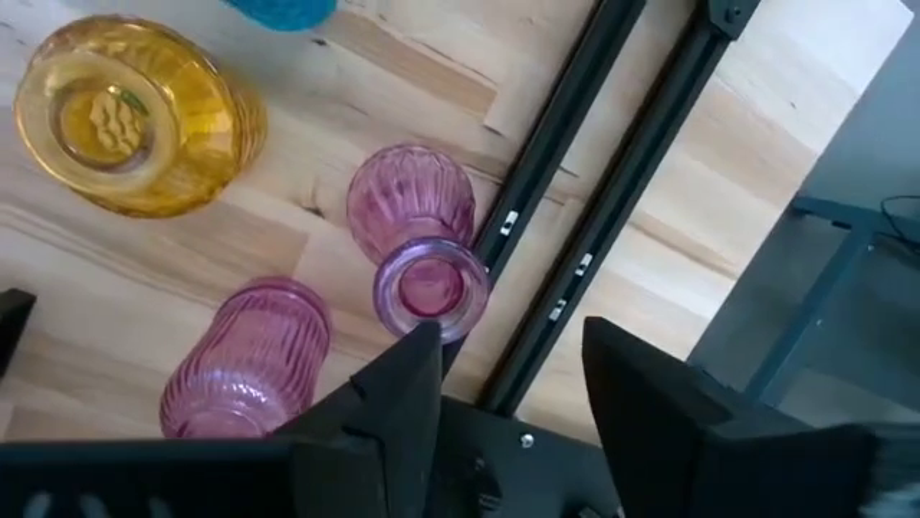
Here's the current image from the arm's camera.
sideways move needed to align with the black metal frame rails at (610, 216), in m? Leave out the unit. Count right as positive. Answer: +0.075
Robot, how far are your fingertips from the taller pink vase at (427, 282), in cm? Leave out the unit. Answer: 3.9
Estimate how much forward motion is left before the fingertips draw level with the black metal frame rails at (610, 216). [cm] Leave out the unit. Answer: 18.0
